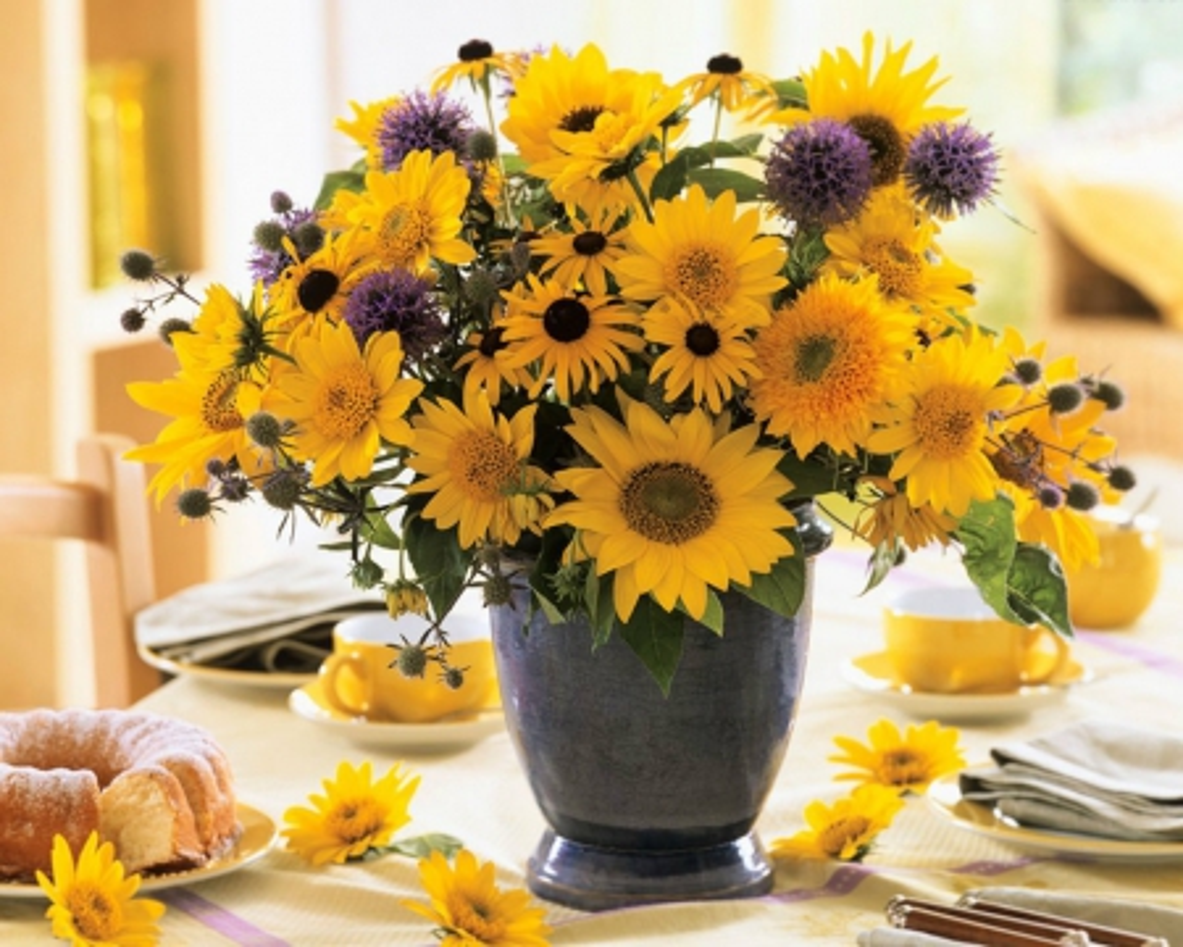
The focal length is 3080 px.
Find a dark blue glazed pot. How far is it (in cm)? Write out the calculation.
Location: (655, 748)
Opposite edges: (540, 895), (824, 527)
Size in the image = sqrt((824 - 540)^2 + (895 - 527)^2) = 465 px
Actual size: about 25.0 cm
Distance from the camera = focal length * actual size / size in the image = 3080 * 25.0 / 465 = 165.6 cm
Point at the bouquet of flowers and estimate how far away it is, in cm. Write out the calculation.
Location: (637, 351)
Opposite edges: (124, 319), (1118, 390)
Size in the image = sqrt((1118 - 124)^2 + (390 - 319)^2) = 997 px
Actual size: about 50.5 cm
Distance from the camera = focal length * actual size / size in the image = 3080 * 50.5 / 997 = 156.0 cm
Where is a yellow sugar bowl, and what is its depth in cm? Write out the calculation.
Location: (1118, 572)
Opposite edges: (1094, 627), (1142, 514)
Size in the image = sqrt((1142 - 1094)^2 + (627 - 514)^2) = 123 px
Actual size: about 9.0 cm
Distance from the camera = focal length * actual size / size in the image = 3080 * 9.0 / 123 = 225.4 cm
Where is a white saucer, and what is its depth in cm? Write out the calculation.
Location: (958, 703)
Opposite edges: (842, 674), (1089, 679)
Size in the image = sqrt((1089 - 842)^2 + (679 - 674)^2) = 247 px
Actual size: about 16.3 cm
Distance from the camera = focal length * actual size / size in the image = 3080 * 16.3 / 247 = 203.3 cm
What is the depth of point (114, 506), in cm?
245.3
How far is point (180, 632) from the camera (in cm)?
214.3
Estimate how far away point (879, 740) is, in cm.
187.7
